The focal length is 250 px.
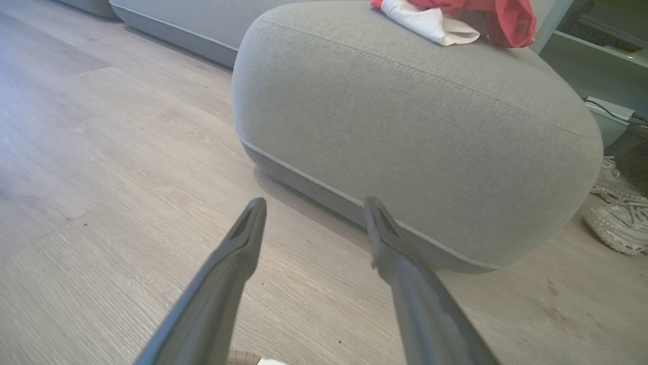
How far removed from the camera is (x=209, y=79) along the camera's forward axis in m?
0.949

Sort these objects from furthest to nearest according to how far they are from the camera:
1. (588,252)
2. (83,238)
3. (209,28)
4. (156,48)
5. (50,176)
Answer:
(156,48)
(209,28)
(588,252)
(50,176)
(83,238)

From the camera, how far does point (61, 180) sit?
487 mm

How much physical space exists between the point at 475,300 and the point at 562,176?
0.297 m

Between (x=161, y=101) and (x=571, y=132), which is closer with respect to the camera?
(x=571, y=132)

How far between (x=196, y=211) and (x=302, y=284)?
25.7 centimetres

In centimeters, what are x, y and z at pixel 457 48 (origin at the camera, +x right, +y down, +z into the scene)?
(18.8, -17.6, 33.6)

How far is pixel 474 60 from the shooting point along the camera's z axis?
0.320 metres

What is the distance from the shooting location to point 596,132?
28.6 centimetres

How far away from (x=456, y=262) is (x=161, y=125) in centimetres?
77.8

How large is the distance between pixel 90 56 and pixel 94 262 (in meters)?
0.971

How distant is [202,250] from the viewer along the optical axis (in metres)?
0.438

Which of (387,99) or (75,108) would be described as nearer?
(387,99)

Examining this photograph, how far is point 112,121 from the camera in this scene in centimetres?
65.7

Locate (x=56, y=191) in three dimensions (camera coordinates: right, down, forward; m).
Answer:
(-0.520, 0.033, 0.464)

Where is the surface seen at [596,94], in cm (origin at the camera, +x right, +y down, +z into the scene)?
(143.5, -42.4, 120.9)

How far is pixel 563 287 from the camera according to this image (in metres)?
0.526

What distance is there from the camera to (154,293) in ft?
1.220

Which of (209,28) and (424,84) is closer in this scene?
(424,84)

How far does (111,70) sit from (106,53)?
19.0 centimetres

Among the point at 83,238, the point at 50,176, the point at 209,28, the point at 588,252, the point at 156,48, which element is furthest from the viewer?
the point at 156,48

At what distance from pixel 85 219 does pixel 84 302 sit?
165 mm

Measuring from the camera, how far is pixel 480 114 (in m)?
0.296
